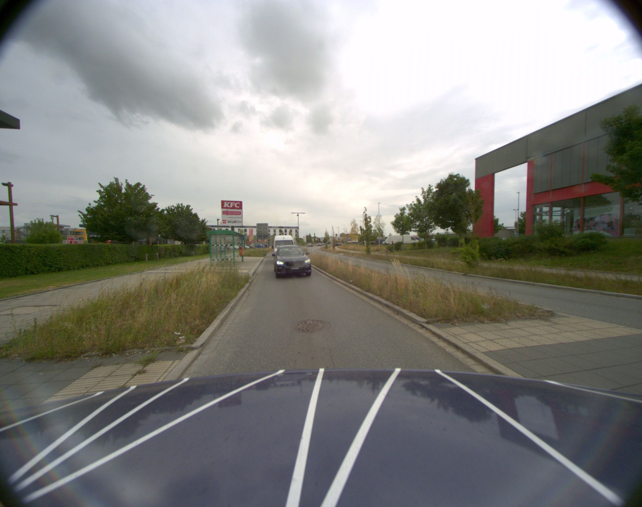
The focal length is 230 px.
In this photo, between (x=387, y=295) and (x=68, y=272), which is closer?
(x=387, y=295)

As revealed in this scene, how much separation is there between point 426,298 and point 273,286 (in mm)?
6819

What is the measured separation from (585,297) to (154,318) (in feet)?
38.6

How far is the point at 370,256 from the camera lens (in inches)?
969

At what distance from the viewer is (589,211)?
1887 cm

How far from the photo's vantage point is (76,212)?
16.9 m

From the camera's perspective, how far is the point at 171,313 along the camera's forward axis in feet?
15.3

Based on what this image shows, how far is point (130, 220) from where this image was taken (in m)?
18.0

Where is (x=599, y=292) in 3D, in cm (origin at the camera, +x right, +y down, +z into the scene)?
(907, 119, 738)

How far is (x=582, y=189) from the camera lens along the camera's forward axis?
61.9 feet

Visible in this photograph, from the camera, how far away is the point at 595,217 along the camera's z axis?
60.9 ft

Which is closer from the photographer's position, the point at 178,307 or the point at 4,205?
the point at 178,307

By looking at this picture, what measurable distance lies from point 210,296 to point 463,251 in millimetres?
14019

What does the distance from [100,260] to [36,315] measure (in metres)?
11.2

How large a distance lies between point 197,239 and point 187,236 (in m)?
1.21

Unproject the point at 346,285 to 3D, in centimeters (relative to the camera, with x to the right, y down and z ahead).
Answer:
(96, 117, 881)

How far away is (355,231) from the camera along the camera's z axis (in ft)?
175

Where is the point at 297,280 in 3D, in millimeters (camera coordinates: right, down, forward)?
(-1259, 1239, 11509)

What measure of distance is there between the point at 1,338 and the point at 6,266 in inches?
350

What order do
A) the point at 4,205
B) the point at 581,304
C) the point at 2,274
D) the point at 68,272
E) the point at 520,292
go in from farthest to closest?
1. the point at 4,205
2. the point at 68,272
3. the point at 2,274
4. the point at 520,292
5. the point at 581,304

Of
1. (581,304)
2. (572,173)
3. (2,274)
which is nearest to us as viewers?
(581,304)

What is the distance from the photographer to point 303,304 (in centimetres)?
672

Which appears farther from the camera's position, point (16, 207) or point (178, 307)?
point (16, 207)
